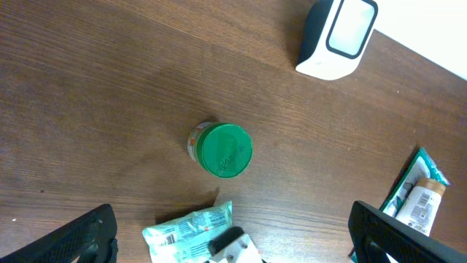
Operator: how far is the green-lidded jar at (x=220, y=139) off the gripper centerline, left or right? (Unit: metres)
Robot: left 0.017 m
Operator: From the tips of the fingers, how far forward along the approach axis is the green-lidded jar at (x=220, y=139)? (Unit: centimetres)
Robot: 17.4 cm
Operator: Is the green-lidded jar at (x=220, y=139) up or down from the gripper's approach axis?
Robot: down
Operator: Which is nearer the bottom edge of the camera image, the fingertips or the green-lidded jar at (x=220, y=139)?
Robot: the fingertips
